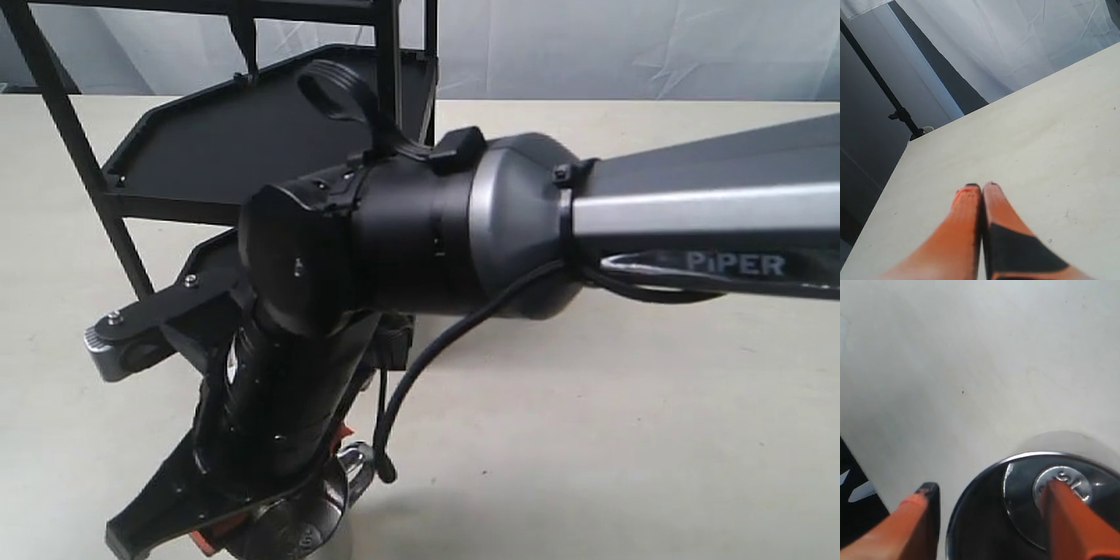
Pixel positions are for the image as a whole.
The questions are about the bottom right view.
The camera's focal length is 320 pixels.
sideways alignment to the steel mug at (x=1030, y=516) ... 2 centimeters to the right.
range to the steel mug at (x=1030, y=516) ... 19 centimeters.
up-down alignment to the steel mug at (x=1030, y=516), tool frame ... 5 centimeters down.
